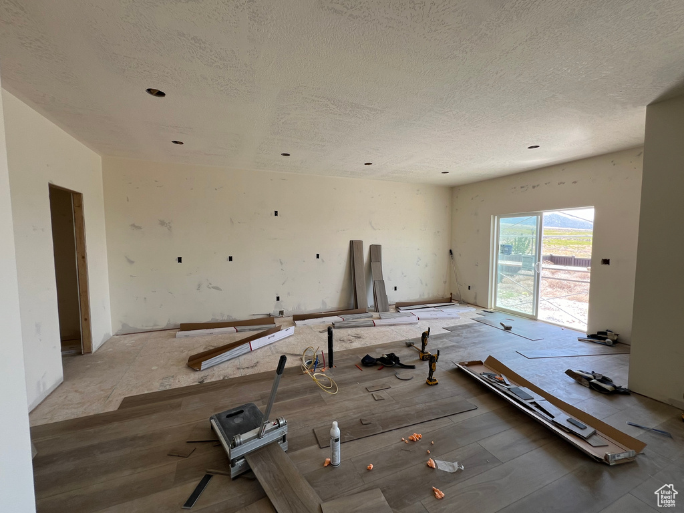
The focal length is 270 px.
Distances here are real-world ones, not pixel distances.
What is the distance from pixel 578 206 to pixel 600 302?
1.55 m

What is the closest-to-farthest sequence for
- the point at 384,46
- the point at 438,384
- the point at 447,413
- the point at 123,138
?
the point at 384,46 → the point at 447,413 → the point at 438,384 → the point at 123,138

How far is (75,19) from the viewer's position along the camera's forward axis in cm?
156

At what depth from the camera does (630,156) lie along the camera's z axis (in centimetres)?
387

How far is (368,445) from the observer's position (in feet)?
6.70

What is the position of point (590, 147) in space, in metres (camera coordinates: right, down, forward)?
(3.46, -1.52, 3.79)

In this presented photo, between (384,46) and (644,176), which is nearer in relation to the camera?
(384,46)

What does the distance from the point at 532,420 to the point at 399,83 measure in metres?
3.02

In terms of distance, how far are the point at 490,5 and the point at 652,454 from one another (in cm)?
316

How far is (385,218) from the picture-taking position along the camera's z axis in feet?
20.3

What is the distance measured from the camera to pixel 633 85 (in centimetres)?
224

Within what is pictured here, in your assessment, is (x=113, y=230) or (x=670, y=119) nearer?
(x=670, y=119)

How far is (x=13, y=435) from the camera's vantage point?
0.99 meters

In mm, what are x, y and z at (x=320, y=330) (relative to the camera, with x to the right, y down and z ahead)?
(-371, 1263, 4672)

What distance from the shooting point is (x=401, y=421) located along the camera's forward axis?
7.56 ft

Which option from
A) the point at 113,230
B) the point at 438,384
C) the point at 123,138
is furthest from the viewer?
the point at 113,230

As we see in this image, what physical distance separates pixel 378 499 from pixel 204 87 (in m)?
3.18

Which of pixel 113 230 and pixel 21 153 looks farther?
pixel 113 230

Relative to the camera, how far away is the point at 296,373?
10.4 ft

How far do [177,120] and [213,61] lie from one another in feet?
4.16

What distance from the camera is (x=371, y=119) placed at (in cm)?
287

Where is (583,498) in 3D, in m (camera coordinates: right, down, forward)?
(1.44, 1.45, 1.63)

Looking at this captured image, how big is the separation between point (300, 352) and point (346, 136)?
2.90 meters
